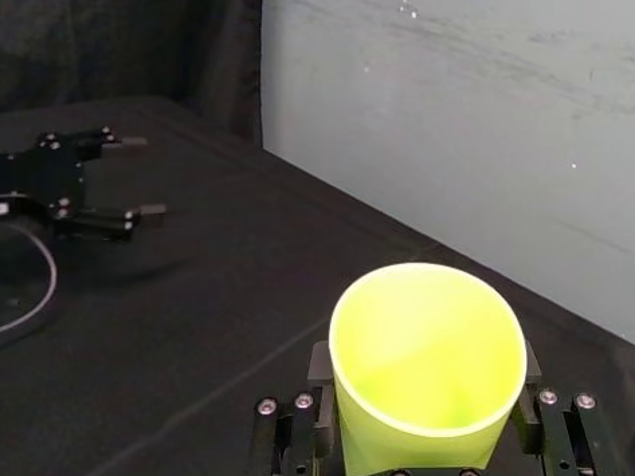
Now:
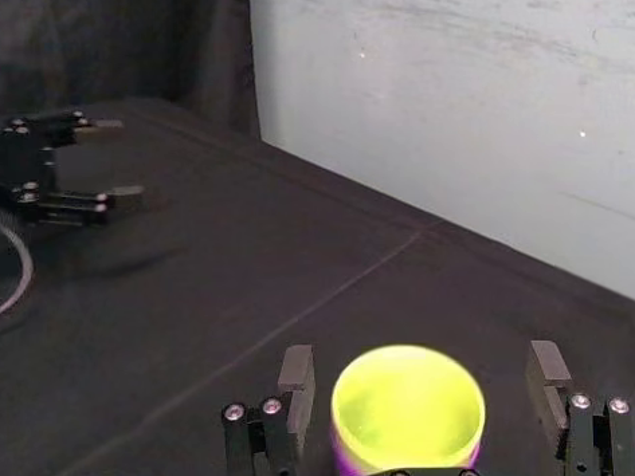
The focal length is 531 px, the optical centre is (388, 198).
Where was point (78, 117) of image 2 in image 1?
[106, 133]
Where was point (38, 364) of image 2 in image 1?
[63, 366]
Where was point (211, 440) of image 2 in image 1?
[226, 448]
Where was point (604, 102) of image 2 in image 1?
[596, 137]
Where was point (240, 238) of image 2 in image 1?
[249, 250]
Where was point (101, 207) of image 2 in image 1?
[128, 224]
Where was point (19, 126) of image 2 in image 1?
[52, 141]
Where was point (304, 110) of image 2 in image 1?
[305, 116]
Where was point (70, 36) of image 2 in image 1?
[85, 35]
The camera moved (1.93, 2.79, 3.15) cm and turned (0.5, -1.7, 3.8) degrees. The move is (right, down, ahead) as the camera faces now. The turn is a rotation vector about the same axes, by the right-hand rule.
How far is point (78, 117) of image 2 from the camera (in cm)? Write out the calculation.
Match in image 1: (106, 133)
Lens distortion: small
With the camera's turn undone = (106, 133) rotated by (-0.5, 1.7, -3.8) degrees = (123, 157)
Disparity in x = 123 - 78 = 45 px
Pixels from centre = 123 - 388 = -265 px
Depth = (focal length · move right - pixels from centre · move ahead) / disparity = (531 · 1.93 - (-265) · 3.15) / 45 = (1024.83 - (-834.75)) / 45 = 1859.58 / 45 = 41.3 cm
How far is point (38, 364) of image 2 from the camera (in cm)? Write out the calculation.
Match in image 1: (63, 366)
Lens distortion: small
With the camera's turn undone = (63, 366) rotated by (-0.5, 1.7, -3.8) degrees = (95, 389)
Disparity in x = 95 - 38 = 57 px
Pixels from centre = 95 - 388 = -293 px
Depth = (focal length · move right - pixels from centre · move ahead) / disparity = (531 · 1.93 - (-293) · 3.15) / 57 = (1024.83 - (-922.95)) / 57 = 1947.78 / 57 = 34.2 cm
